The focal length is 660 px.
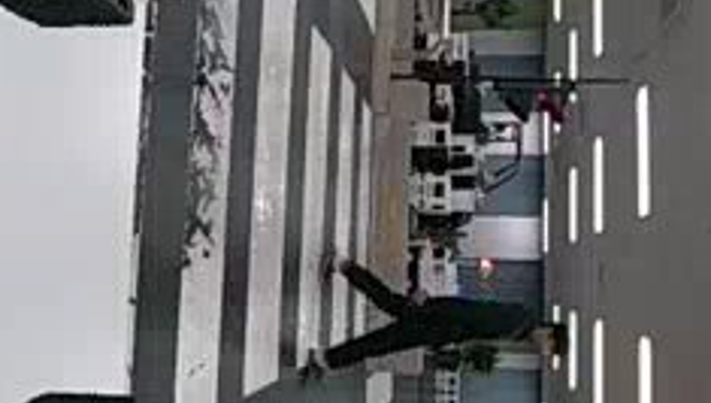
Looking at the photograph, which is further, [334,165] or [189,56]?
[334,165]

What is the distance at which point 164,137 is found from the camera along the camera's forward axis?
2.378 m

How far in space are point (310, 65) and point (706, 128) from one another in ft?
9.458

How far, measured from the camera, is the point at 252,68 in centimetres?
326.4

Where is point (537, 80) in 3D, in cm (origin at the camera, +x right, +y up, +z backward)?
(182.0, 121.3, -653.6)

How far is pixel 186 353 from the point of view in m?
2.571

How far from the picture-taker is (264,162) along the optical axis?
11.363 feet

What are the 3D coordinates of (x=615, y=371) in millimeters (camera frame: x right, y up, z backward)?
(2978, -1943, -7397)

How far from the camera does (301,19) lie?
4058mm

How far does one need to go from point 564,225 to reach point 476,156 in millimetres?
2761

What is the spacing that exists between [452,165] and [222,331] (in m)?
7.226

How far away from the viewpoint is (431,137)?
9.524m

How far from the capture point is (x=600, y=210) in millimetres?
8503

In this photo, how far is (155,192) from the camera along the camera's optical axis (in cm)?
231.6

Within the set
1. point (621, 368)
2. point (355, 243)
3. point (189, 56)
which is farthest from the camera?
point (621, 368)

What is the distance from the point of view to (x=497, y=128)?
12.096m

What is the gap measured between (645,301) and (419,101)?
3046 mm

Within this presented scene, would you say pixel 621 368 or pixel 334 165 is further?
pixel 621 368

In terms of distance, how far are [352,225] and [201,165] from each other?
314.7 cm

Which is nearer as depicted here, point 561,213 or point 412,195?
point 412,195

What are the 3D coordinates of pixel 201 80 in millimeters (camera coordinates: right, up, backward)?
(-617, 485, -2658)

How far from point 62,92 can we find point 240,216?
254.8cm

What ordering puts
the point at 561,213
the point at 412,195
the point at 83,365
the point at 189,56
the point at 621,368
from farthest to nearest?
the point at 561,213 → the point at 412,195 → the point at 621,368 → the point at 189,56 → the point at 83,365
